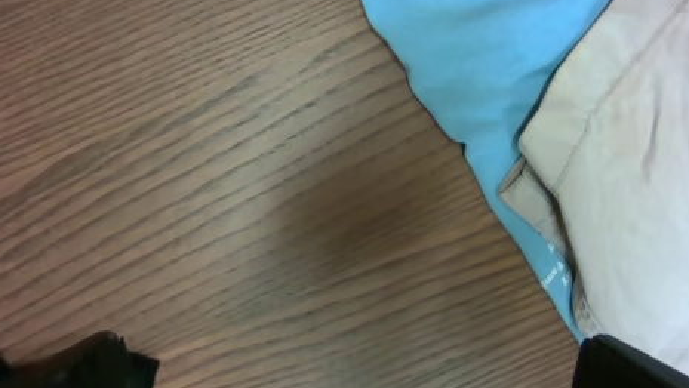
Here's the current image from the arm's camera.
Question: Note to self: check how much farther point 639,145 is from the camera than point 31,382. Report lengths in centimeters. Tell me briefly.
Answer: Looks like 17.1 cm.

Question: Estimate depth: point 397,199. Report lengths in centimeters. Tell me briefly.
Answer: Maybe 26.5 cm.

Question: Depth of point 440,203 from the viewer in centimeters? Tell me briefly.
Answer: Roughly 26.5 cm.

